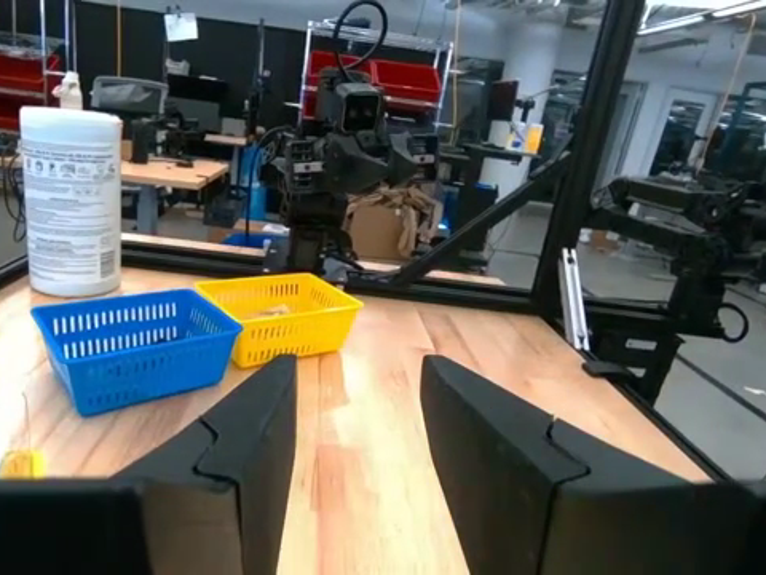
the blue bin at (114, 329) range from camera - 49.2 centimeters
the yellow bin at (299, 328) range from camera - 51.9 centimeters
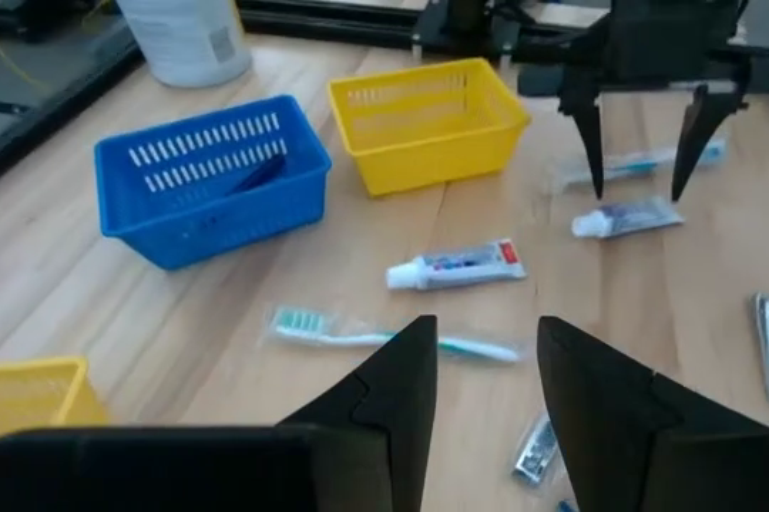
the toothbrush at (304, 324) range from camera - 30.0 centimeters
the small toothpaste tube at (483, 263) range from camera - 33.5 centimeters
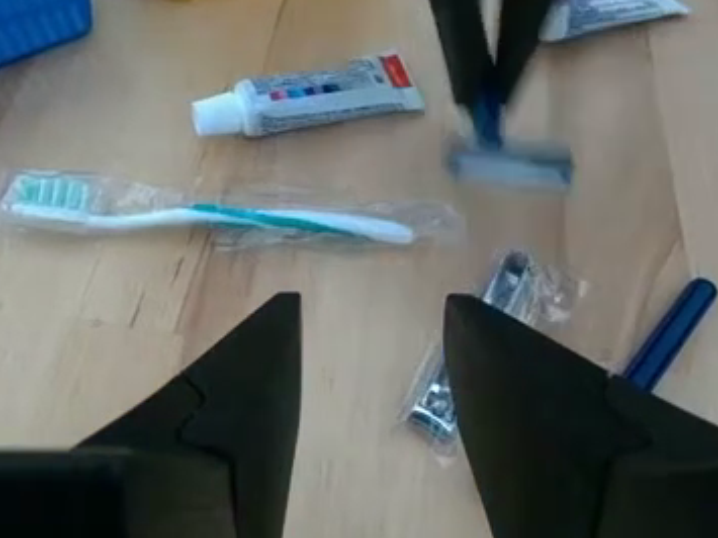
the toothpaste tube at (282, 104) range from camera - 27.5 centimeters
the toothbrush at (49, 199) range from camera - 25.6 centimeters
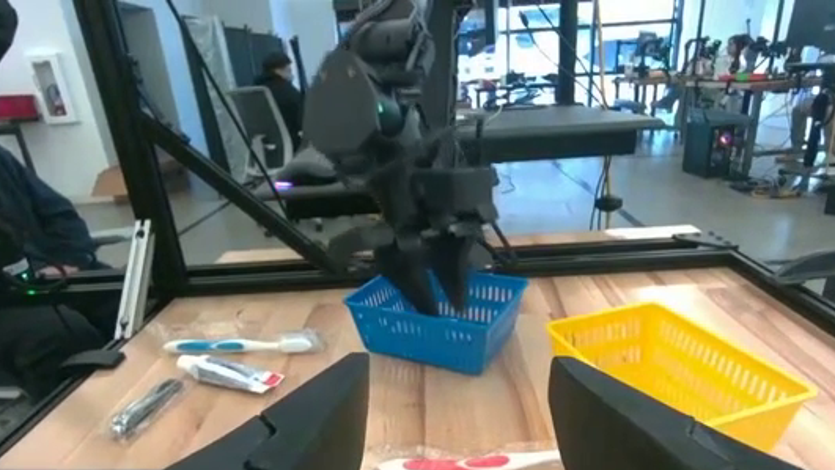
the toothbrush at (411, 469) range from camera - 35.4 centimeters
